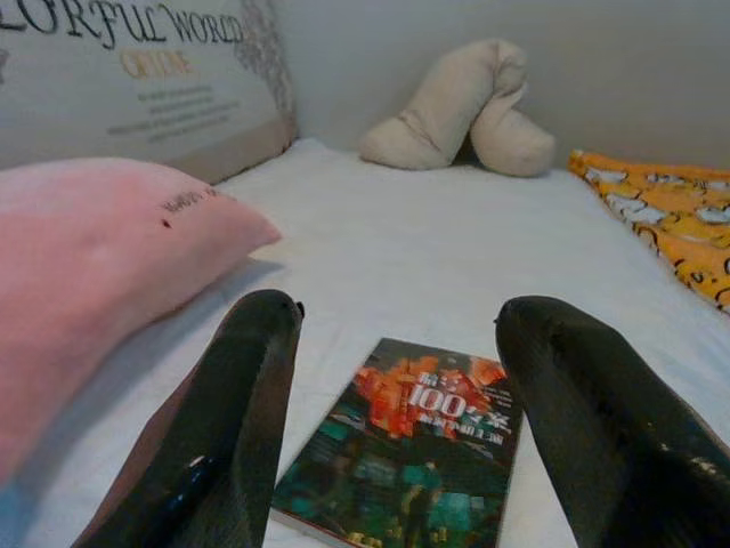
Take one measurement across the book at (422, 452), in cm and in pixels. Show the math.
True span ≈ 14.0 cm
Opposite edges: (316, 430), (509, 471)
Span in the image = √((509 − 316)² + (471 − 430)²) = 197 px
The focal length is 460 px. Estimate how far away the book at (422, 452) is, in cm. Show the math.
Depth = focal length × true span / span in the image = 460 × 14.0 / 197 = 32.7 cm
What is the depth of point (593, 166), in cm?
114.7
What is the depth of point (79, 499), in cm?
29.4
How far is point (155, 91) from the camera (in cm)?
74.4
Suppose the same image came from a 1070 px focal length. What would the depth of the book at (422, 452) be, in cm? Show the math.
Depth = focal length × true span / span in the image = 1070 × 14.0 / 197 = 76.0 cm
